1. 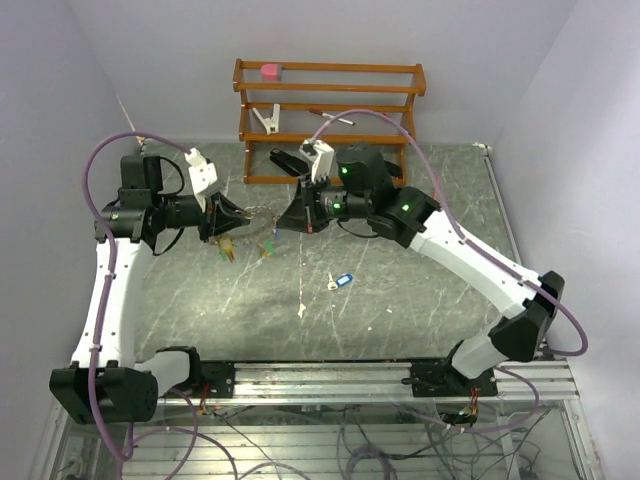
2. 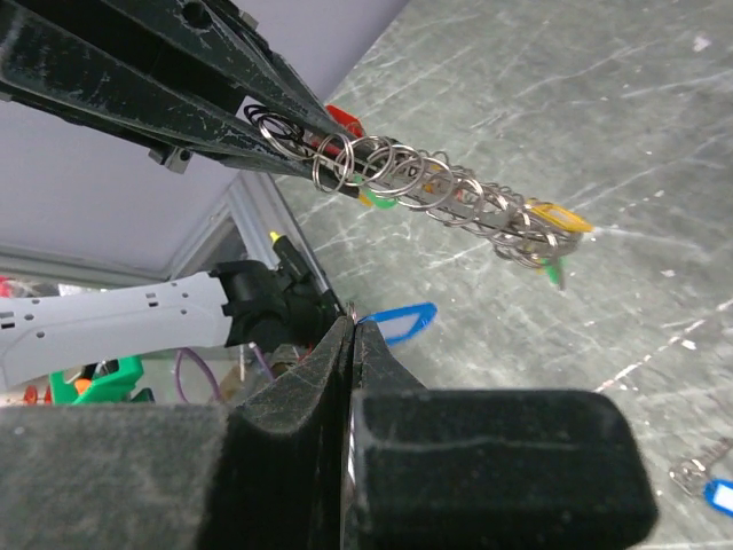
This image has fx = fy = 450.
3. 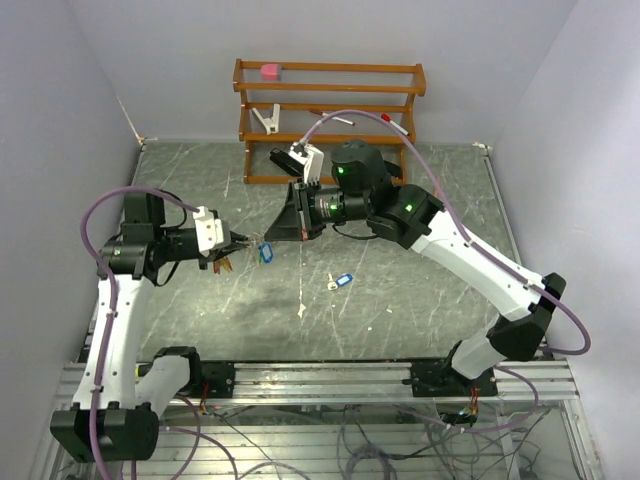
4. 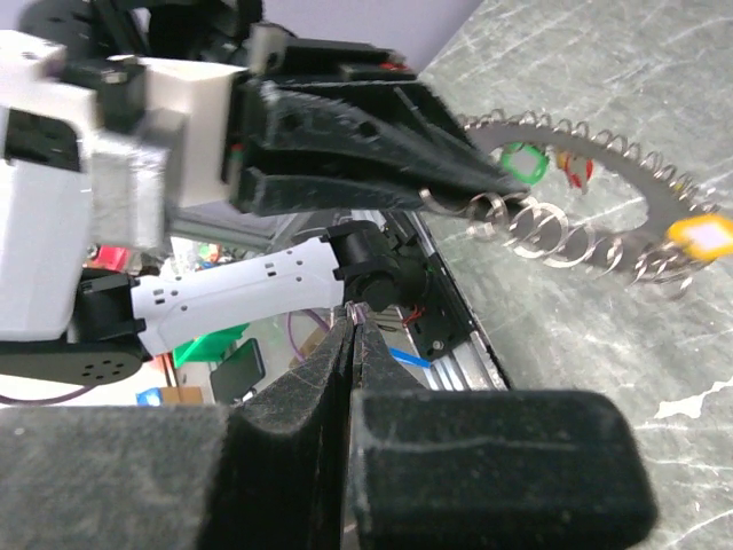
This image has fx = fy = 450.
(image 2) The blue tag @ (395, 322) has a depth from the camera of 511 millimetres.
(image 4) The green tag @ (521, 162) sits 273 millimetres from the camera.
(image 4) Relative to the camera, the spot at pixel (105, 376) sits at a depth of 393 millimetres.
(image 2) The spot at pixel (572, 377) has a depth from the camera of 399 millimetres.
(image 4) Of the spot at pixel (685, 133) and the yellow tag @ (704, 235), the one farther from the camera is the spot at pixel (685, 133).
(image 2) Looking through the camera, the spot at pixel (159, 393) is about 746 millimetres away.
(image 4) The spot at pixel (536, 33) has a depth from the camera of 516 millimetres.
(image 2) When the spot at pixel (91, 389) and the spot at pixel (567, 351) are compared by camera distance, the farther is the spot at pixel (91, 389).
